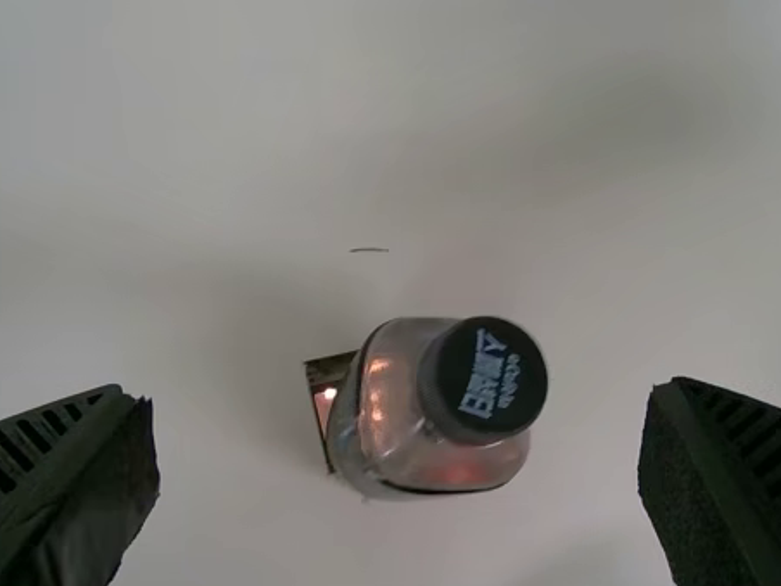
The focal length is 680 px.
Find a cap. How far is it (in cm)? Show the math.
Pixel: (481, 374)
Edges: (421, 400), (542, 359)
Size in the image = √((542 - 421)² + (400 - 359)²) = 128 px
Physical size ≈ 4.1 cm
Distance from the camera = focal length · physical size / size in the image = 680 · 4.1 / 128 = 21.8 cm
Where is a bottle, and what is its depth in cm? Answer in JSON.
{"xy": [438, 403], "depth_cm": 20.3}
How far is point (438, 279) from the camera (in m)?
0.392
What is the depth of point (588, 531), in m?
0.381
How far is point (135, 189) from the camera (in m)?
0.354
